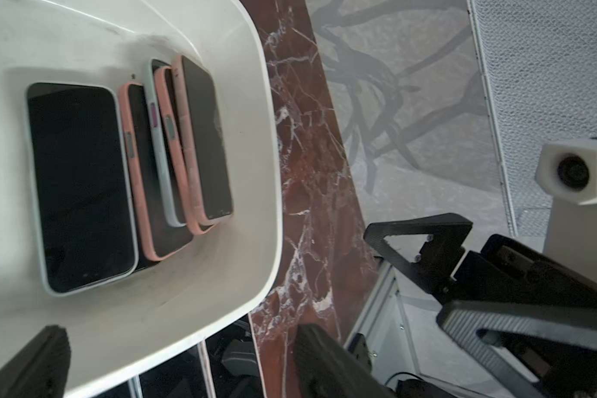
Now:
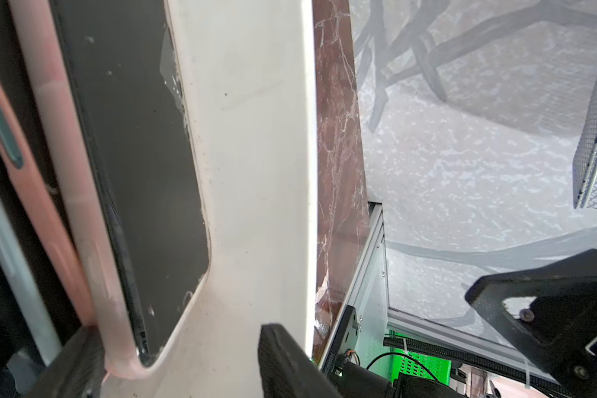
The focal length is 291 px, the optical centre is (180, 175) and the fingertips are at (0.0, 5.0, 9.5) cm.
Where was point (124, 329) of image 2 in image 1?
[198, 195]
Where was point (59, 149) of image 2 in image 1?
[184, 135]
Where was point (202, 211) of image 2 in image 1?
[229, 184]
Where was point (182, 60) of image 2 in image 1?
[221, 120]
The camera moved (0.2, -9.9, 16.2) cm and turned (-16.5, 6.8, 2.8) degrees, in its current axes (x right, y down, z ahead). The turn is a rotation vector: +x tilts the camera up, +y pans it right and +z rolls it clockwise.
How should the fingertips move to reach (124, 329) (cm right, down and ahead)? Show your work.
Match in image 1: (198, 195)
Lens distortion: small
Without the rotation = (198, 195) rotated by (16.5, -6.8, -2.8) degrees = (162, 110)
Disparity in y = 110 - 329 = -219 px
Pixels from centre = 110 - 175 = -65 px
Depth = (focal length × move down - pixels from centre × move ahead) / disparity = (291 × (-9.9) - (-65) × 16.2) / (-219) = (-2880.9 - (-1053)) / (-219) = -1827.9 / (-219) = 8.3 cm
Right of the camera ≈ -1.6 cm
Down from the camera ≈ 4.1 cm
Offset = (right, down, depth) - fingertips = (-1.6, 4.1, 8.3) - (0.0, 5.0, 9.5) = (-1.6, -0.9, -1.2) cm
Between the fingers? maybe
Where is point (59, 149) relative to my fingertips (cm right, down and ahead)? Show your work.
Match in image 1: (184, 135)
Lens distortion: small
Without the rotation = (184, 135) rotated by (16.5, -6.8, -2.8) degrees = (144, 44)
Disparity in y = 44 - 149 = -105 px
Pixels from centre = 44 - 175 = -131 px
Depth = (focal length × move down - pixels from centre × move ahead) / disparity = (291 × (-9.9) - (-131) × 16.2) / (-105) = (-2880.9 - (-2122.2)) / (-105) = -758.7 / (-105) = 7.2 cm
Right of the camera = (x - centre x) × depth / focal length = (59 - 180) × 7.2 / 291 = -3.0 cm
Down from the camera = (y - centre y) × depth / focal length = (149 - 175) × 7.2 / 291 = -0.6 cm
Offset = (right, down, depth) - fingertips = (-3.0, -0.6, 7.2) - (0.0, 5.0, 9.5) = (-3.0, -5.6, -2.3) cm
Between the fingers? no
